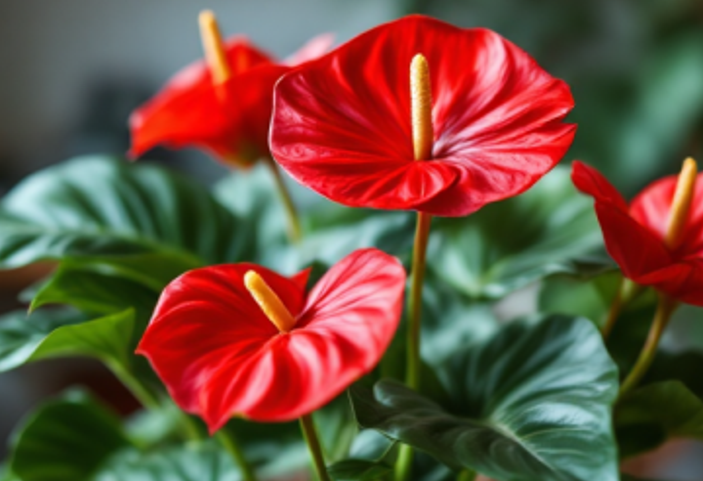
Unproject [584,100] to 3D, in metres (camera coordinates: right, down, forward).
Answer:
(0.42, -0.25, 2.51)

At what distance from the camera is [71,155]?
299 centimetres

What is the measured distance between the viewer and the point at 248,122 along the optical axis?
0.84 metres

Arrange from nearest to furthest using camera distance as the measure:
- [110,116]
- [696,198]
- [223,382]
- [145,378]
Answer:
[223,382] → [696,198] → [145,378] → [110,116]

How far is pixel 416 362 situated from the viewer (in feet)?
2.42

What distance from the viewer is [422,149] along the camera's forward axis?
0.66m

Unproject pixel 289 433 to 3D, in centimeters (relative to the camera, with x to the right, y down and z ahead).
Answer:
(-4, 12, 88)

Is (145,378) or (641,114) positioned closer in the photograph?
(145,378)

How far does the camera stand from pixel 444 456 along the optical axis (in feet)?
1.95

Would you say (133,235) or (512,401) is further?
(133,235)

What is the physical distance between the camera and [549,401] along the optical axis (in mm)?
651

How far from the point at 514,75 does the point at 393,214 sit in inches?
5.9

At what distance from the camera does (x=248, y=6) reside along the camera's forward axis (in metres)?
3.09

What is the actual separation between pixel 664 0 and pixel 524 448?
6.82 feet

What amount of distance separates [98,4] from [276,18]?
1.37 feet

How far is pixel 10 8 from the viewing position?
318 cm

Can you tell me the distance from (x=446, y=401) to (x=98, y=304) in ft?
0.68

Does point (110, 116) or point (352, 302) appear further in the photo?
point (110, 116)

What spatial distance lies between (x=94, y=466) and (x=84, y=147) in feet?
7.05

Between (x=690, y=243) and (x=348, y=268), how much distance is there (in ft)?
0.72

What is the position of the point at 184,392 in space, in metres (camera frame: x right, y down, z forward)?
(-0.07, 0.06, 0.59)

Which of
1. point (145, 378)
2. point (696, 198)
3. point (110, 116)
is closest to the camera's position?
point (696, 198)

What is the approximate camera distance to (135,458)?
2.81ft
